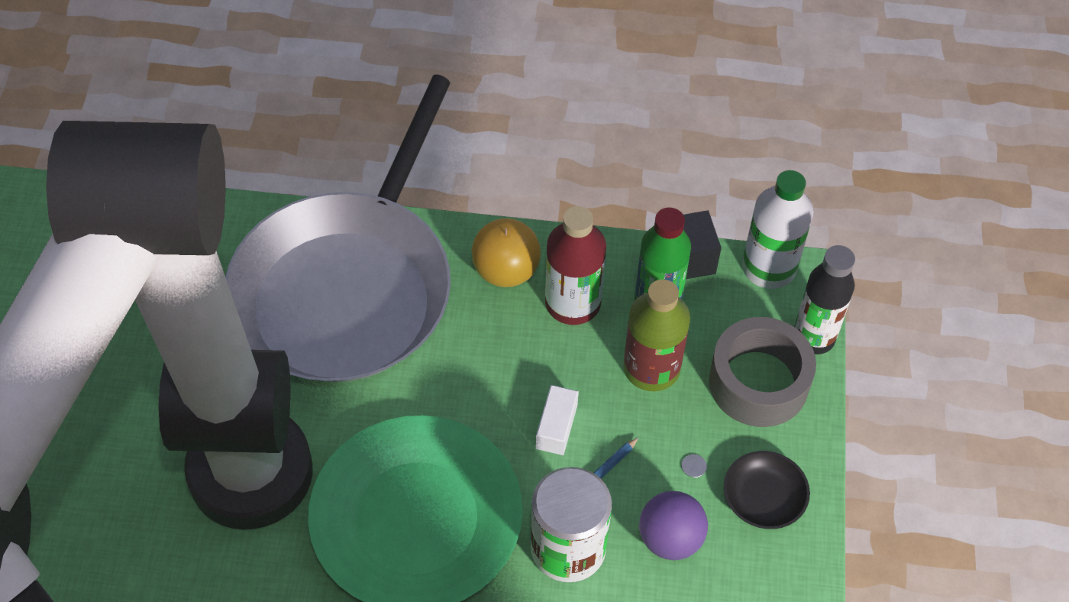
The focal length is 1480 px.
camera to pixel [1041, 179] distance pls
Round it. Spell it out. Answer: Two hundred sixty-nine centimetres.
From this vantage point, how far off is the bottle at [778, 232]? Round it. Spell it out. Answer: One hundred fifty-four centimetres.
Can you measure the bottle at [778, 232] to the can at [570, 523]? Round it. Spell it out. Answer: Forty centimetres.
